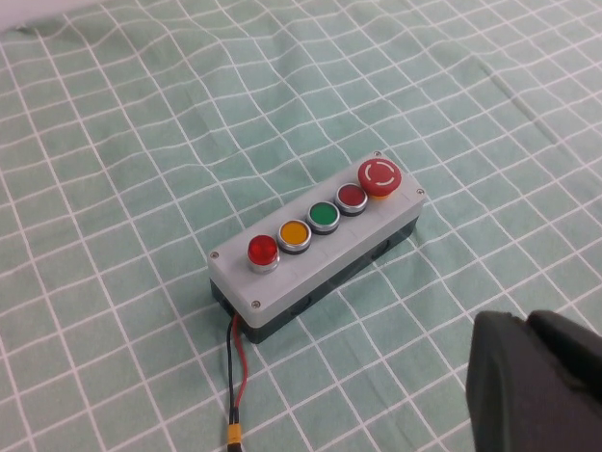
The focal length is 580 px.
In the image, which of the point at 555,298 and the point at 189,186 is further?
the point at 189,186

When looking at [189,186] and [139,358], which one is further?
[189,186]

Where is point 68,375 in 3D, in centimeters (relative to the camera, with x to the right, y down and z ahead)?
(-19.4, 12.5, 48.9)

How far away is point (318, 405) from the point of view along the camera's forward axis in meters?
0.48

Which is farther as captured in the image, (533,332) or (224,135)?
(224,135)

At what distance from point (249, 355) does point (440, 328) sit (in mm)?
173

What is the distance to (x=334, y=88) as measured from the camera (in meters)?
0.70

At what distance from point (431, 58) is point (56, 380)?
55.6cm

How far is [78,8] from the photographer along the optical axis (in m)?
0.74

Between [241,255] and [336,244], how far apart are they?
0.08 m

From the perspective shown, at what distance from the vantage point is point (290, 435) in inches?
18.48

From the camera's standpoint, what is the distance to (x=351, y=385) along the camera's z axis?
494 millimetres

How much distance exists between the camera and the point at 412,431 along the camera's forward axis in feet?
1.56

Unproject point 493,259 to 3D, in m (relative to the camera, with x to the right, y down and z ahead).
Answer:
(0.187, 0.033, 0.572)

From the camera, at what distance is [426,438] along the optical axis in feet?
1.55

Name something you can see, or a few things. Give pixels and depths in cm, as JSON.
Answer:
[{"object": "box", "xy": [329, 246], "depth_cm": 49.7}]

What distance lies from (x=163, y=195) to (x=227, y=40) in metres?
0.25

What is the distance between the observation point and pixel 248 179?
2.004ft
